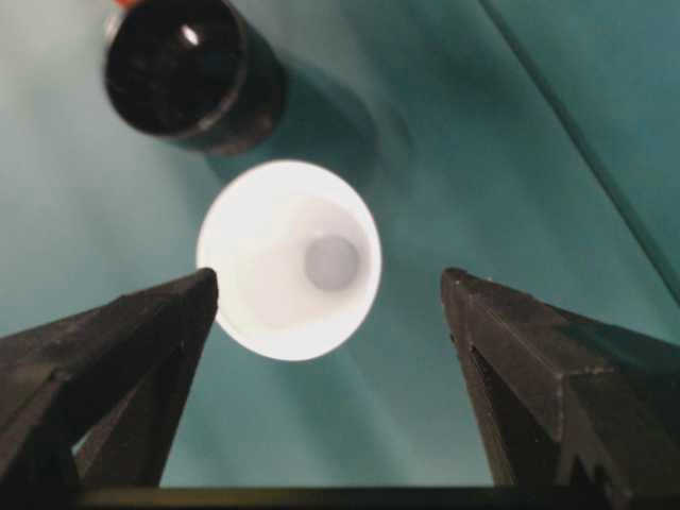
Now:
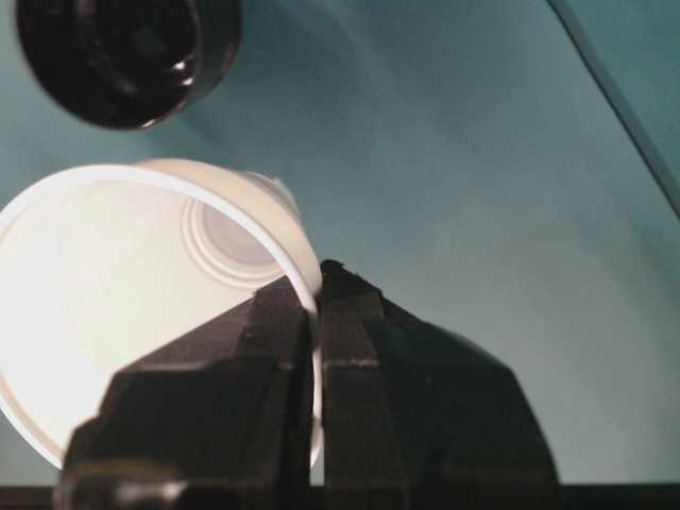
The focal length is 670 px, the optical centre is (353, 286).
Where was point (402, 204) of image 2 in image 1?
[402, 263]
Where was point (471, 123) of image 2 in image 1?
[472, 187]
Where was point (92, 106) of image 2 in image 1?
[131, 117]
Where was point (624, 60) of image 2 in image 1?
[614, 134]
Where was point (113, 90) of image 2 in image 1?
[154, 122]
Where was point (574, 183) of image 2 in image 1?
[572, 250]
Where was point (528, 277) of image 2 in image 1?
hidden
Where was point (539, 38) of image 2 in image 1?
[535, 112]
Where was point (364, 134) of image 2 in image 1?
[372, 193]
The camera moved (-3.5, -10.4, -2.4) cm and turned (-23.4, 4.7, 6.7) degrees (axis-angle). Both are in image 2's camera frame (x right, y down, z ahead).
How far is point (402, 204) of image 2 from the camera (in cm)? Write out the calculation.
In image 1: (402, 263)
Lens distortion: small
With the camera's turn undone = (402, 263) rotated by (23.4, -4.7, -6.7) degrees = (328, -34)
Disparity in y = -34 - 204 = -238 px
Pixels from centre = -34 - 286 = -320 px
Depth = (focal length × move down - pixels from centre × move ahead) / disparity = (670 × (-10.4) - (-320) × (-2.4)) / (-238) = (-6968 - 768) / (-238) = -7736 / (-238) = 32.5 cm
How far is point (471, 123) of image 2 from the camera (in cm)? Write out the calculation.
In image 1: (472, 187)
Lens distortion: small
With the camera's turn undone = (472, 187) rotated by (23.4, -4.7, -6.7) degrees = (398, -139)
Disparity in y = -139 - 123 = -262 px
Pixels from centre = -139 - 286 = -425 px
Depth = (focal length × move down - pixels from centre × move ahead) / disparity = (670 × (-10.4) - (-425) × (-2.4)) / (-262) = (-6968 - 1020) / (-262) = -7988 / (-262) = 30.5 cm
